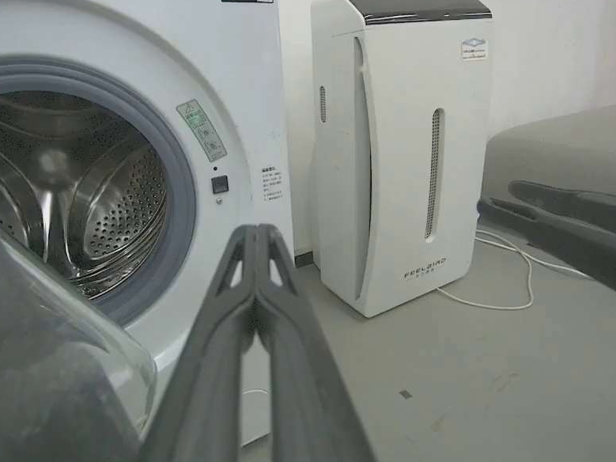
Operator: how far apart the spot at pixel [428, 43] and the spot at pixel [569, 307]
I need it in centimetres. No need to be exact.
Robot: 75 centimetres.
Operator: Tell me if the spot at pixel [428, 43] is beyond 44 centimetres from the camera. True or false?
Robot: True.
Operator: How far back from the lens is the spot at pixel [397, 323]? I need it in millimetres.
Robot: 998 millimetres.
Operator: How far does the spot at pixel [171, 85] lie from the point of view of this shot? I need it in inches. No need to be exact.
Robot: 17 inches.
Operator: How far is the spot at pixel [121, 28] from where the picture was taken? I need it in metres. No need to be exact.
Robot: 0.38 metres.
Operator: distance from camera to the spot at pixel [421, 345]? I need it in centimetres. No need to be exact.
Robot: 93 centimetres.
